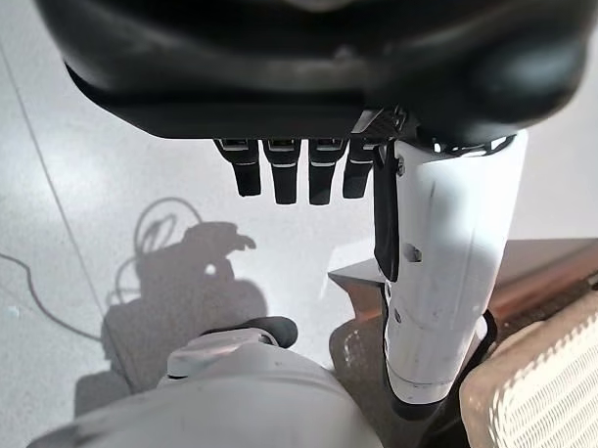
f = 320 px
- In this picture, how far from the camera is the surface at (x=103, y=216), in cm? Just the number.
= 56.9
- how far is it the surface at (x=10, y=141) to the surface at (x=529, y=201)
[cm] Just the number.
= 114.5
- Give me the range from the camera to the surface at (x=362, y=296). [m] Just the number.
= 0.664
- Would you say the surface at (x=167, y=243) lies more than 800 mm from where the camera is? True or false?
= false
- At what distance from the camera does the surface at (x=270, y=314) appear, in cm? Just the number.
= 61.0
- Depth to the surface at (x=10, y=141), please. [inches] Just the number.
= 21.9
